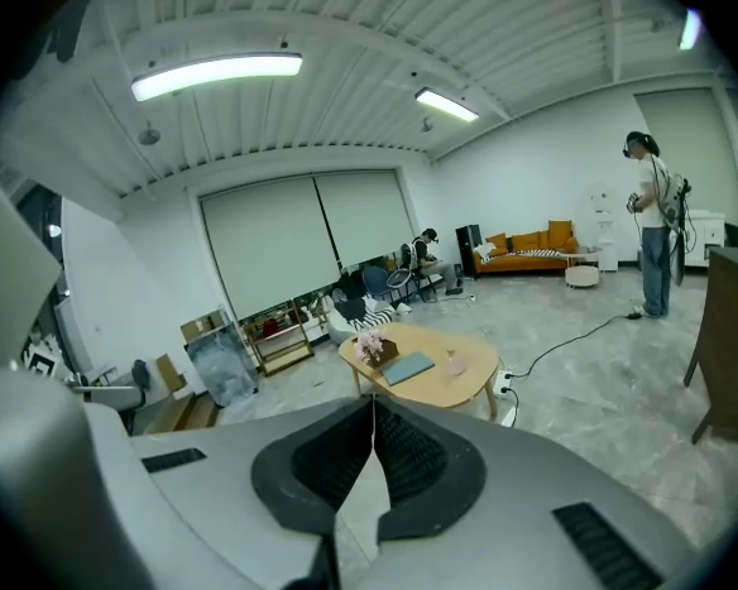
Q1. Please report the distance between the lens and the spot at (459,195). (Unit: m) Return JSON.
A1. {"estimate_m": 3.67}

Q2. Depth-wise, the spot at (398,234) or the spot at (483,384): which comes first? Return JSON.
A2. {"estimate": "spot at (483,384)"}

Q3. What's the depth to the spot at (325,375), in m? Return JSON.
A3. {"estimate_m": 1.88}

